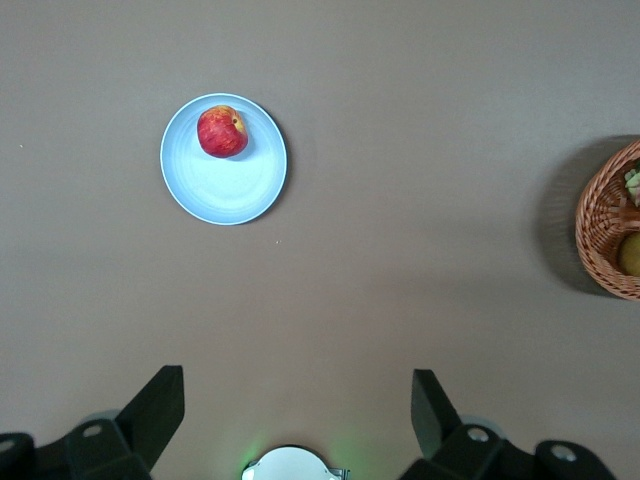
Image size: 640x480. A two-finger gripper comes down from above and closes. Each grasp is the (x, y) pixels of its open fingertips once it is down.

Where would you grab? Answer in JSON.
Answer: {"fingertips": [[218, 164], [227, 98]]}

